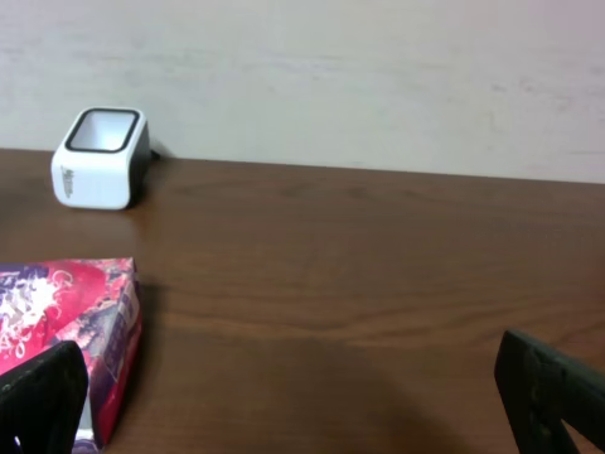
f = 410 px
Assess if the spot at 246,39 is at a larger distance from the camera than the spot at 435,256. Reply YES or NO.

YES.

Range to the spot at 352,165? A rough figure will do.

Approximately 609 millimetres.

Which of these is closer to the viewer: the spot at 553,318 or the spot at 461,223?

The spot at 553,318.

Is the separation between the spot at 119,245 and the camera under 700 millimetres? Reply YES or NO.

YES.

depth of the spot at 453,245
A rough figure will do.

Approximately 449 millimetres.

